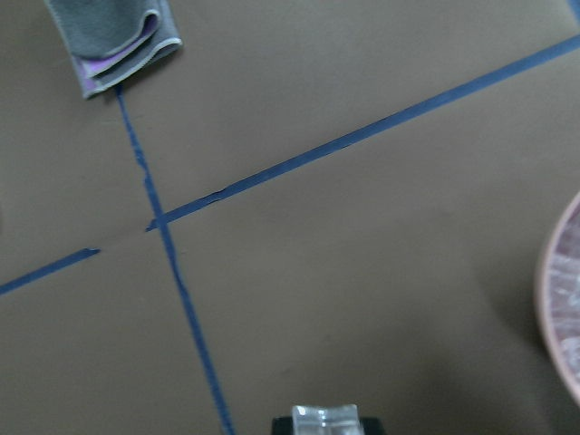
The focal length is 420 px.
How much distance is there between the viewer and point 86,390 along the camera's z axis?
16.30 inches

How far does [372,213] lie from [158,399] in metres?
0.26

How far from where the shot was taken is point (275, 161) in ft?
1.26

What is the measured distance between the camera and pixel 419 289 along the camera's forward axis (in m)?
0.35

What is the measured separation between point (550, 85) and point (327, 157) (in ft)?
0.61

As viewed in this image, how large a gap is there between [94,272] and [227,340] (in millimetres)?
155

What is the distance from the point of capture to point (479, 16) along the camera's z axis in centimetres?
35.2

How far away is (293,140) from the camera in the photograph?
38.2 cm

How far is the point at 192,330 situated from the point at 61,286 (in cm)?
15.2

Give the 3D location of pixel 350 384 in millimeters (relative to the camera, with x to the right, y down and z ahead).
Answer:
(50, 143, 355)

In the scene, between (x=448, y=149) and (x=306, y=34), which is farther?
(x=306, y=34)

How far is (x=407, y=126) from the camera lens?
359 mm

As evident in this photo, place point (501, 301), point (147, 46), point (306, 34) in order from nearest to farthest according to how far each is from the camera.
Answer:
point (501, 301)
point (306, 34)
point (147, 46)

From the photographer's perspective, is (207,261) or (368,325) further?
(207,261)

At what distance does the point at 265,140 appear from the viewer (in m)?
0.39

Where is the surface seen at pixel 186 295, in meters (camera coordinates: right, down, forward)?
(-0.099, 0.075, 0.396)

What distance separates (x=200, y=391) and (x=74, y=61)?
356 mm

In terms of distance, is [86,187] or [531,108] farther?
[86,187]

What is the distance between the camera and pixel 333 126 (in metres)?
0.37

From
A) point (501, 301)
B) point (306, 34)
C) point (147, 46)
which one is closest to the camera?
point (501, 301)

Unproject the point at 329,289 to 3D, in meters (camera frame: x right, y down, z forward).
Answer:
(0.033, 0.064, 0.365)

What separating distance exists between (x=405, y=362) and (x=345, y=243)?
4.29 inches

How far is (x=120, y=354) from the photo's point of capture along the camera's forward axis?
0.41 metres
